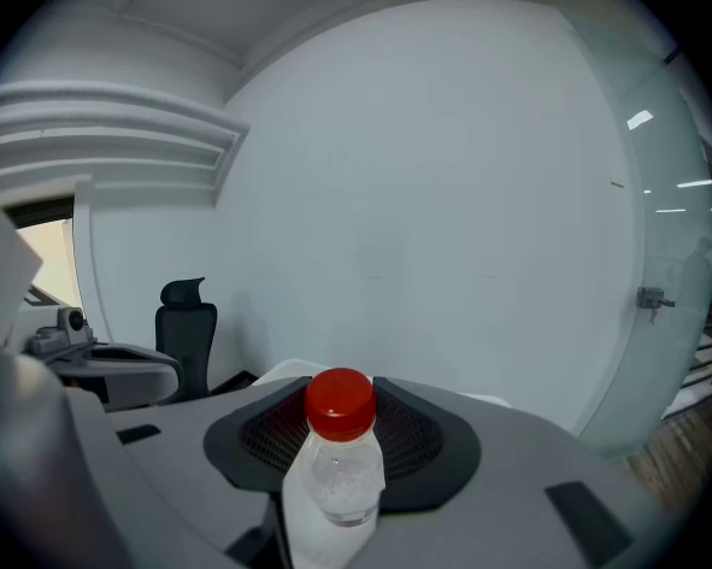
farther target (the spot at (240, 289), the spot at (366, 321)): the spot at (240, 289)
depth gap the spot at (269, 280) vs the spot at (459, 186): 459 millimetres
the spot at (459, 199) distance to camera: 556 millimetres
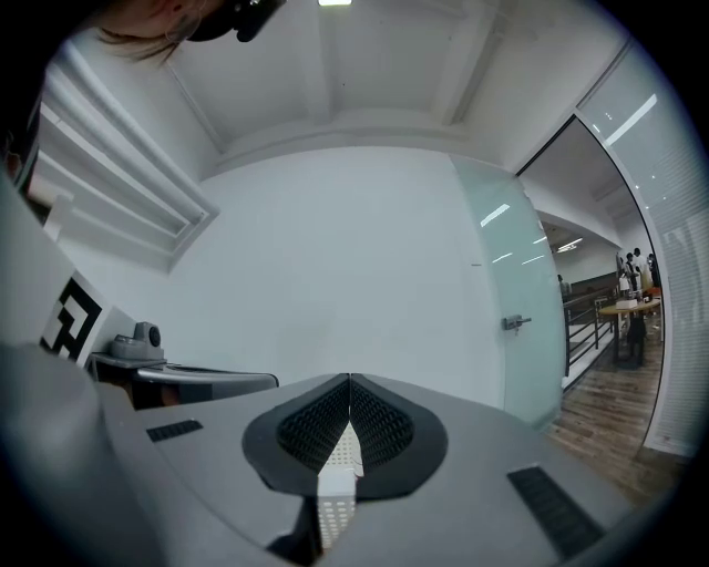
farther target (the spot at (397, 339), the spot at (314, 175)): the spot at (314, 175)
the spot at (466, 326) distance to camera: 897 millimetres
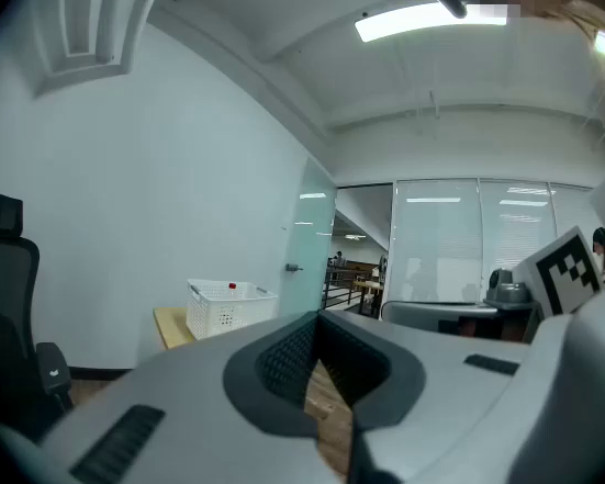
farther target (the spot at (338, 302), the spot at (460, 231)): the spot at (338, 302)
the spot at (257, 261) distance to camera: 1573 millimetres
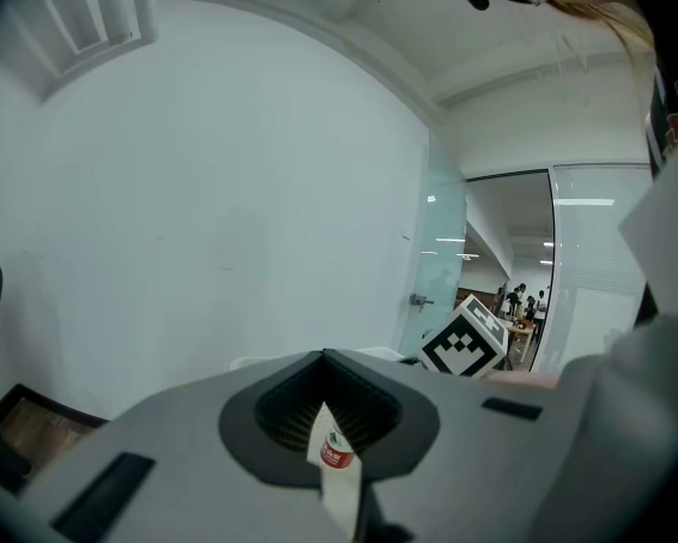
farther target (the spot at (445, 151), the spot at (464, 150)): the spot at (464, 150)
the spot at (226, 348) distance to camera: 664 millimetres
